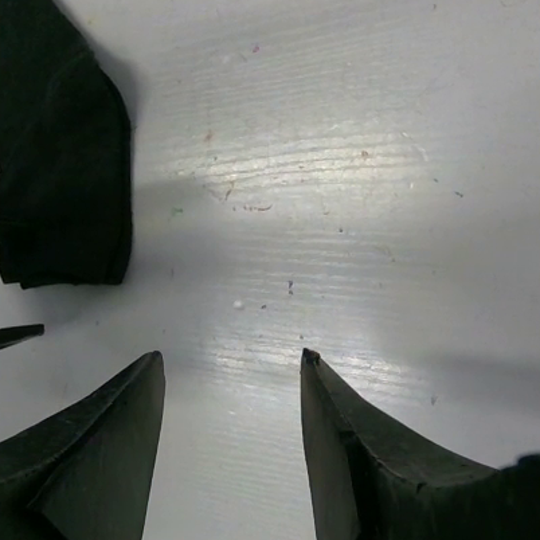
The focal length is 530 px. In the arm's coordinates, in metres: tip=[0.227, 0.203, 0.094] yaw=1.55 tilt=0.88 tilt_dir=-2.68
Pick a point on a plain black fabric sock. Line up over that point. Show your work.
Plain black fabric sock: at (18, 66)
Spot straight below the gripper: (336, 324)
Error right in the picture ≈ -0.181 m
Error up in the picture ≈ 0.128 m
Picture right, in the arm's axes = (cos(yaw), sin(yaw)) = (cos(1.55), sin(1.55)) = (0.021, 1.000)
Picture up, in the arm's axes = (-sin(yaw), cos(yaw)) = (-1.000, 0.021)
Move = error right · picture right + error up · picture up = -0.181 · (0.021, 1.000) + 0.128 · (-1.000, 0.021) = (-0.132, -0.178) m
New position = tip + move = (0.227, 0.203) + (-0.132, -0.178) = (0.095, 0.025) m
Distance to move = √((-0.132)² + (-0.178)²) = 0.222 m
Lined up before moving (within 0.02 m)? 0.222 ≥ 0.02, so no
